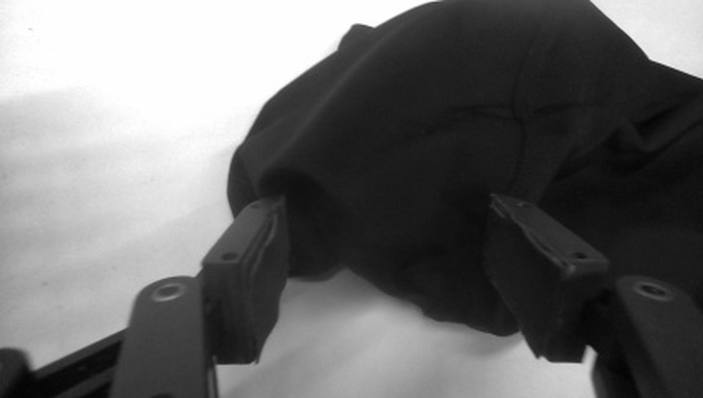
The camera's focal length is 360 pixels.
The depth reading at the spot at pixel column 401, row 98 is 0.108 metres.
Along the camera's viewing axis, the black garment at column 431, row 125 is 0.114 metres out.
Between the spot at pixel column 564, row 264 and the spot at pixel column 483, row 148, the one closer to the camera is the spot at pixel column 564, row 264.
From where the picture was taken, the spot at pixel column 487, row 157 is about 0.116 metres away.
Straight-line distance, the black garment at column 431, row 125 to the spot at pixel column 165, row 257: 0.097 metres.
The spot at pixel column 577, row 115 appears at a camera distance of 0.134 metres.
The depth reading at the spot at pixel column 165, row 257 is 0.118 metres.
